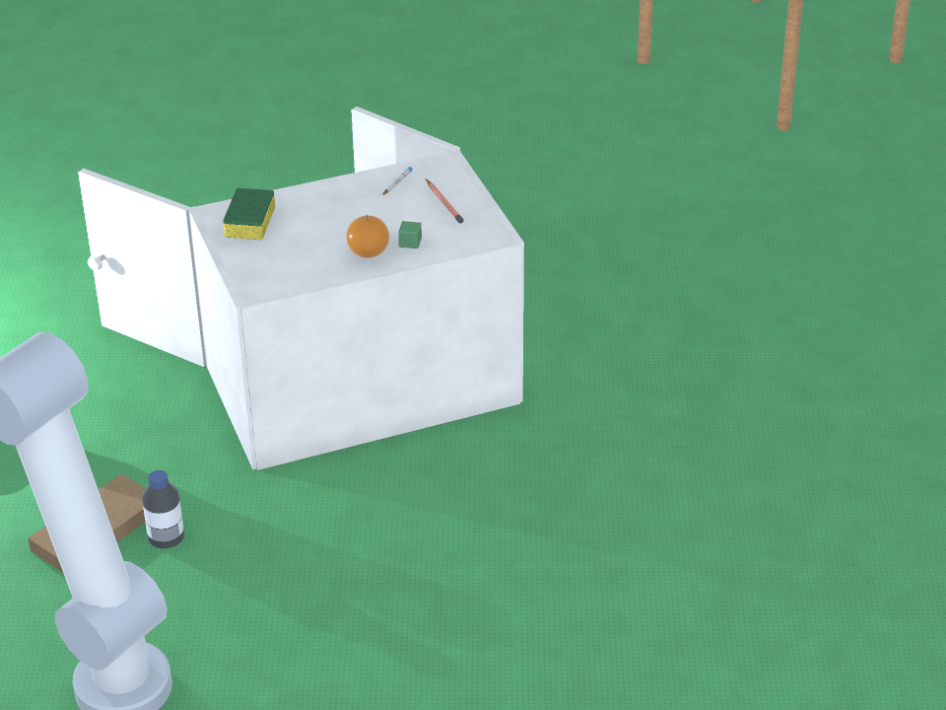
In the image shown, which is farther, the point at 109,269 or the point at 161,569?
the point at 109,269

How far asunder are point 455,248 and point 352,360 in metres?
0.245

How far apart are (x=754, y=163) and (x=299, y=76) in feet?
3.251

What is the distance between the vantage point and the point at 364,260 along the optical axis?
10.513ft

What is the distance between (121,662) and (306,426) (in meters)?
0.591

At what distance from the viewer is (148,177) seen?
3998 millimetres

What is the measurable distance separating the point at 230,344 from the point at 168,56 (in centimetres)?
131.9

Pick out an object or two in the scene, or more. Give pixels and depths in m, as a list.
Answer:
- bottle (163,512): 3.122 m
- pencil (444,202): 3.316 m

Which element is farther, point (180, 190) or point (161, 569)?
point (180, 190)

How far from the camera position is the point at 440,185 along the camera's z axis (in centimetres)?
337.0

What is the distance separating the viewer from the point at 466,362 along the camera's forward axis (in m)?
3.340

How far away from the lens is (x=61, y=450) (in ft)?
8.763

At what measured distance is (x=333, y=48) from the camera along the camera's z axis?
4391mm

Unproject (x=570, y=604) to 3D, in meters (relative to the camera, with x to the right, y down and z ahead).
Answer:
(0.147, 0.378, 3.064)

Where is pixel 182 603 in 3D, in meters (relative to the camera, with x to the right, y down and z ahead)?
(-0.440, 0.377, 3.073)

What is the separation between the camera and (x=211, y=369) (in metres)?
3.484

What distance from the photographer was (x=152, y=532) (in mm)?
3154

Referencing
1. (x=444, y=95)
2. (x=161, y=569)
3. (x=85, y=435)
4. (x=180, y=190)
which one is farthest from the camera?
(x=444, y=95)
